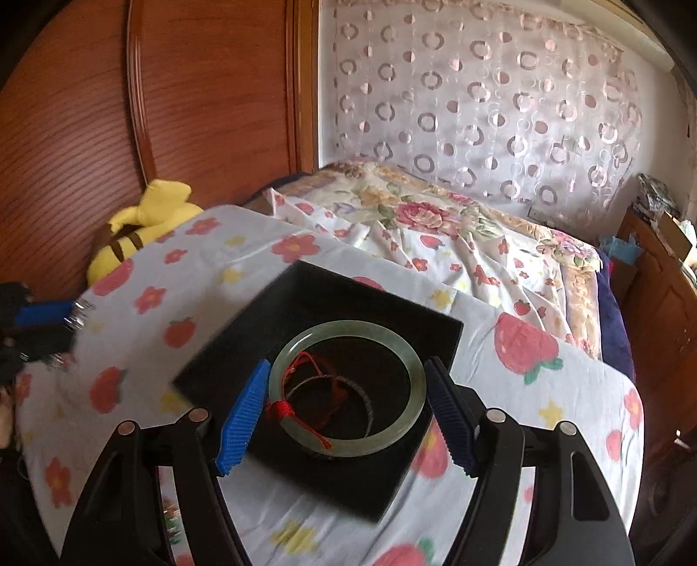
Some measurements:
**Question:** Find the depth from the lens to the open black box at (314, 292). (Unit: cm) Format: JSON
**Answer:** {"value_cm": 20.0}

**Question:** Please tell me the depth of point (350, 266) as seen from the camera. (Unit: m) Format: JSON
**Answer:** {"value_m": 0.283}

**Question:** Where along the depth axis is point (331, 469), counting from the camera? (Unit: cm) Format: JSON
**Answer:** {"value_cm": 13.8}

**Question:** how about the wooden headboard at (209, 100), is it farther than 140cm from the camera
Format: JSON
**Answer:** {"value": false}

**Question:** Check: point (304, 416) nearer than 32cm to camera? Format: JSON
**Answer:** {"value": true}

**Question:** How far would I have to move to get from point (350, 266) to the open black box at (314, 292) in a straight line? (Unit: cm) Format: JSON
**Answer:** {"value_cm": 9.2}

